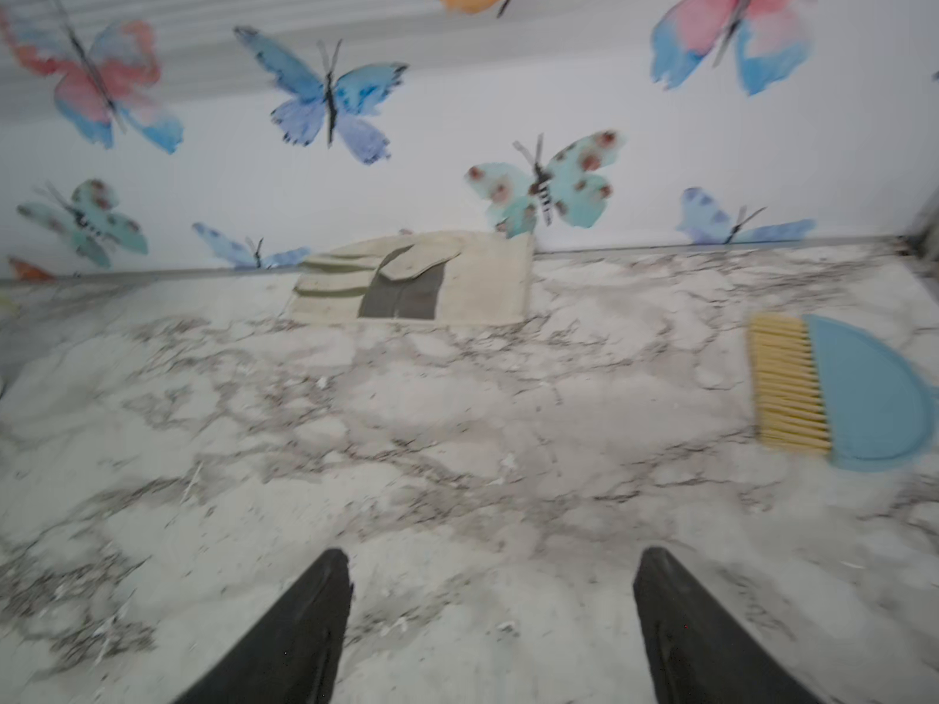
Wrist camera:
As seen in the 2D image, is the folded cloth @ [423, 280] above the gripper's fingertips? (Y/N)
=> Y
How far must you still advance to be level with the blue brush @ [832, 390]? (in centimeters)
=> 17.4cm
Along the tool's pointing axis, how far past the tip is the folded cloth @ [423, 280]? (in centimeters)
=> 33.9cm
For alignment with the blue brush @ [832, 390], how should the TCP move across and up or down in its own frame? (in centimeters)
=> 24.2cm right and 5.8cm down
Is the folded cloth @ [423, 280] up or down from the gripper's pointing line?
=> down
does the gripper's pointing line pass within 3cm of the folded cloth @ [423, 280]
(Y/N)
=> N
